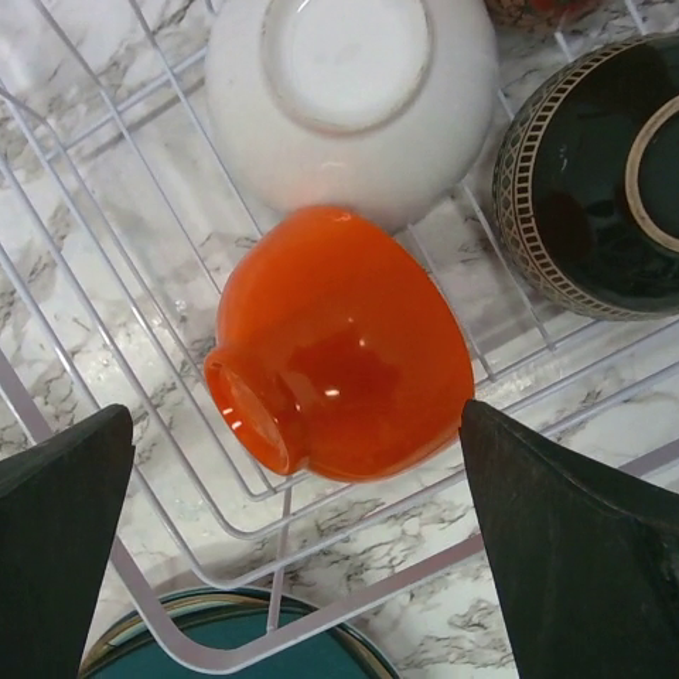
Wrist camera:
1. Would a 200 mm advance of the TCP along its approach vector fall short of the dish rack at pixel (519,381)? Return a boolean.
false
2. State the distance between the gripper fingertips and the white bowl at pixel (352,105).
approx. 101 mm
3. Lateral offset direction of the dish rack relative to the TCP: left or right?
right
